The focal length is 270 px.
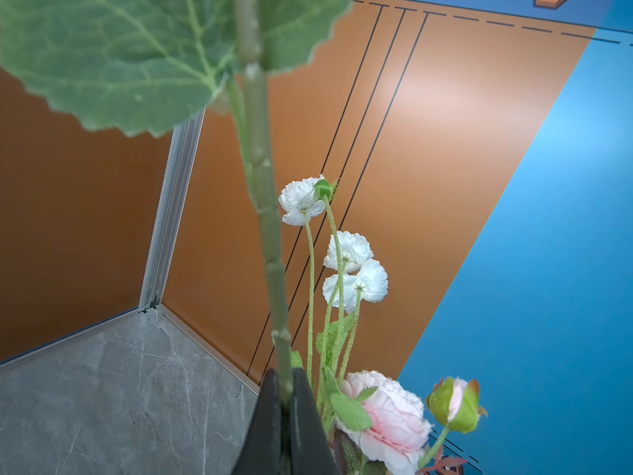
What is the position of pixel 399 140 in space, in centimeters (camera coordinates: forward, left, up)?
(46.6, -13.7, 15.5)

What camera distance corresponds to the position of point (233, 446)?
0.478 m

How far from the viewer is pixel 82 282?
1.728ft

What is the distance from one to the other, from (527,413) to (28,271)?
2.850 ft

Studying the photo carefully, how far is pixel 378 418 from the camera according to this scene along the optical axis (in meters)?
0.185

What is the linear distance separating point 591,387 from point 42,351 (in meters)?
0.924

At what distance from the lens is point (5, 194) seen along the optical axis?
35.5 cm

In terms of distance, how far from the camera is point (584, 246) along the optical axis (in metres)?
0.410

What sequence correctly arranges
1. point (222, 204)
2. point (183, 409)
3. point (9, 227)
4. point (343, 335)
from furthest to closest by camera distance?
point (222, 204) → point (183, 409) → point (9, 227) → point (343, 335)

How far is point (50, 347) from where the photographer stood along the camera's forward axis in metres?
0.482

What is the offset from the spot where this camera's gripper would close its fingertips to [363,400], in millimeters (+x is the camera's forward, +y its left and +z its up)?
(96, -44, -57)

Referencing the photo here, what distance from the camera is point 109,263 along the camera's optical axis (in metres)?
0.568

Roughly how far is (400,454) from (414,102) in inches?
17.46

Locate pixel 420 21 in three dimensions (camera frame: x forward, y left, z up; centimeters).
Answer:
(43.2, -16.0, 31.8)

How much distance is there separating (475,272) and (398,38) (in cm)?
37.5

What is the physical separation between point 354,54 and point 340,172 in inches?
7.48

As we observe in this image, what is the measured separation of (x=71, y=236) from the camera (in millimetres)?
469

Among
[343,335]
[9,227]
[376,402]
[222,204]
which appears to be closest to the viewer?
[376,402]

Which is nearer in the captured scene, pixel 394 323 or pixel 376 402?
pixel 376 402

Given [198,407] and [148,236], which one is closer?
[198,407]

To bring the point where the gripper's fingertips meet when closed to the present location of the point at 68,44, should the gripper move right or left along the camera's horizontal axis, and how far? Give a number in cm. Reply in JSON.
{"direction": "left", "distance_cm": 3.7}

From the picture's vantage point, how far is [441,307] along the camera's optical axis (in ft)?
1.581

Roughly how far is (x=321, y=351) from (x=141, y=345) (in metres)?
0.539

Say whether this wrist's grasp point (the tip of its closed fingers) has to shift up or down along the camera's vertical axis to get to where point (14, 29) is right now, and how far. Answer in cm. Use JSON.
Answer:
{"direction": "up", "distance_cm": 8.4}

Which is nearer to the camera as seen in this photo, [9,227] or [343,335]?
[343,335]

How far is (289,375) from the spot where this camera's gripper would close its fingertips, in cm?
2.0

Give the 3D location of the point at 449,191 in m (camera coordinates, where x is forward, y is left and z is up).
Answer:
(0.453, -0.209, 0.070)
